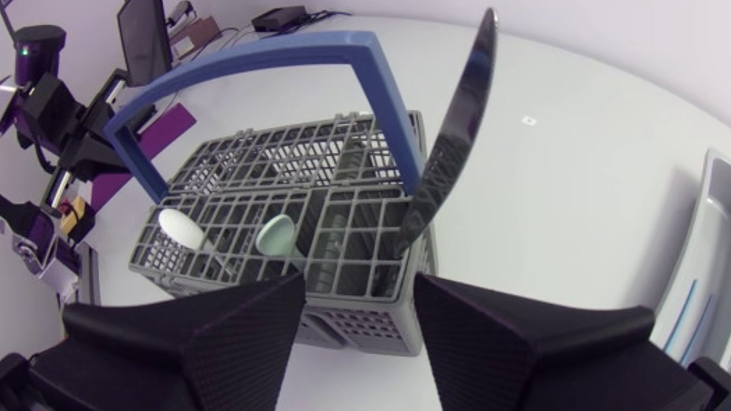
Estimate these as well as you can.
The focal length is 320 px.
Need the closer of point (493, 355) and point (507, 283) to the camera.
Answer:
Point (493, 355).
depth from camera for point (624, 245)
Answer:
Approx. 8.8 inches.
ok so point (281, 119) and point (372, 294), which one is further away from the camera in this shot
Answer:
Point (281, 119).
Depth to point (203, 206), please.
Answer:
Approx. 8.6 inches.
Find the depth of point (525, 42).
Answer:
Approx. 19.7 inches.
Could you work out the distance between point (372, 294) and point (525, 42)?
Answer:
Approx. 23.3 inches.
